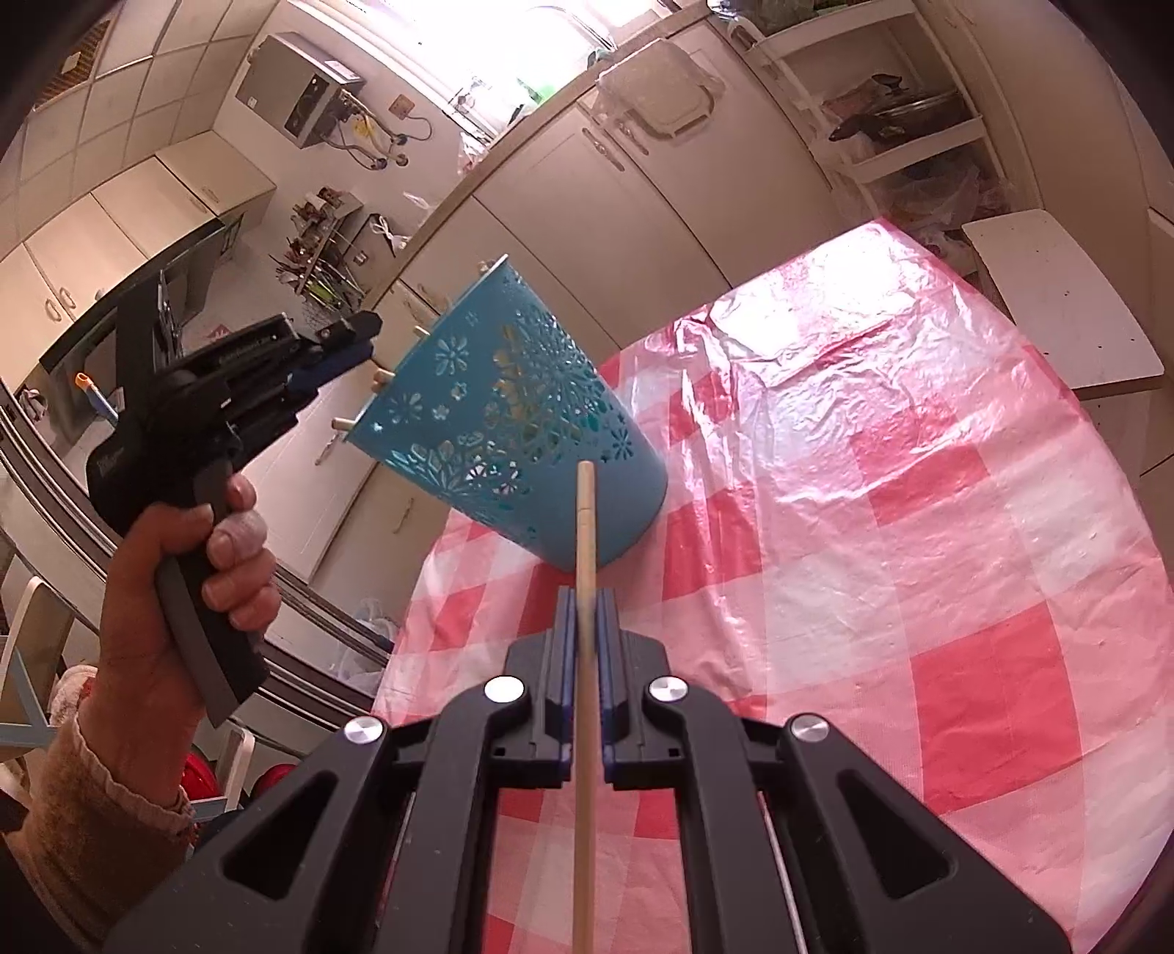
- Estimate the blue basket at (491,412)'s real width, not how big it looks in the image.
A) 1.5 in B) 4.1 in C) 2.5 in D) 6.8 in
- B
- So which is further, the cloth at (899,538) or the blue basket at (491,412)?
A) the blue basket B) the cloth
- A
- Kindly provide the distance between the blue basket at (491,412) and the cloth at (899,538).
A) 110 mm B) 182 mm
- B
